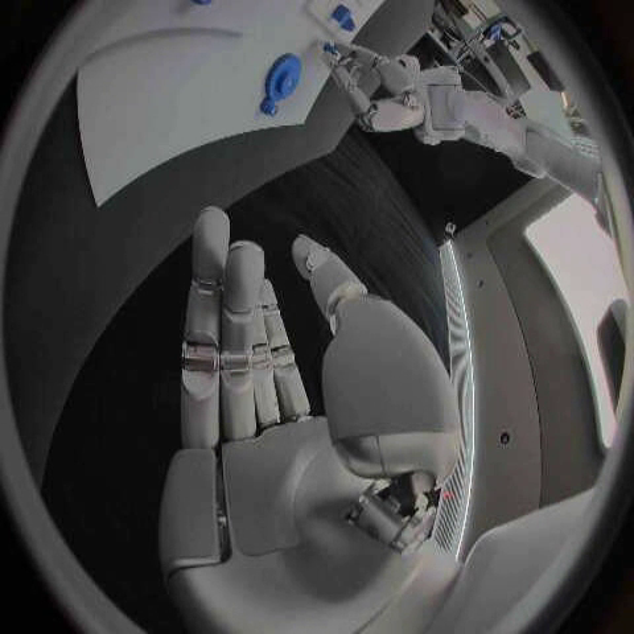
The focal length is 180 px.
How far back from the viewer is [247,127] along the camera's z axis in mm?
196

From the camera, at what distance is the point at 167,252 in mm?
240

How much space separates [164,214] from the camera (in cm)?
18.8
